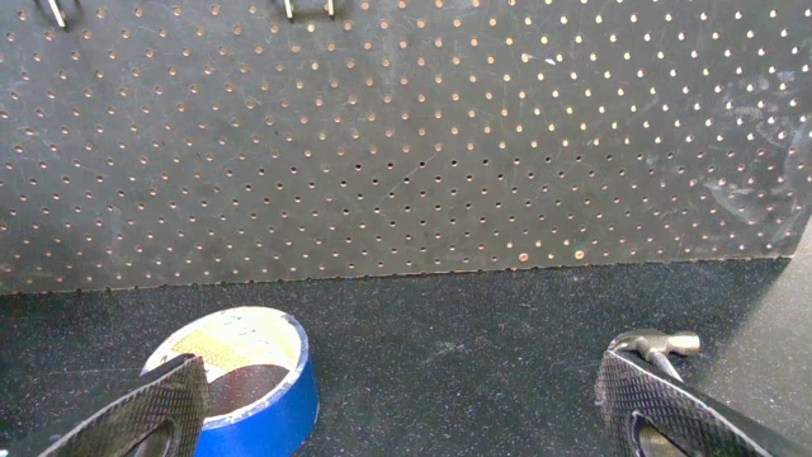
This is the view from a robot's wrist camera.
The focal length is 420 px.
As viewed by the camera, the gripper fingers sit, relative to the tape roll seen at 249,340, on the right.
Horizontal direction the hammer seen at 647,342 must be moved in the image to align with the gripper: left.
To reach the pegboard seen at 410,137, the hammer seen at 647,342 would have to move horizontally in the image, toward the left.
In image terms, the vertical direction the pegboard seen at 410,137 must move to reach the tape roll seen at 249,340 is down.
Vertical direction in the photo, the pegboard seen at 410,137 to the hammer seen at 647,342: down.
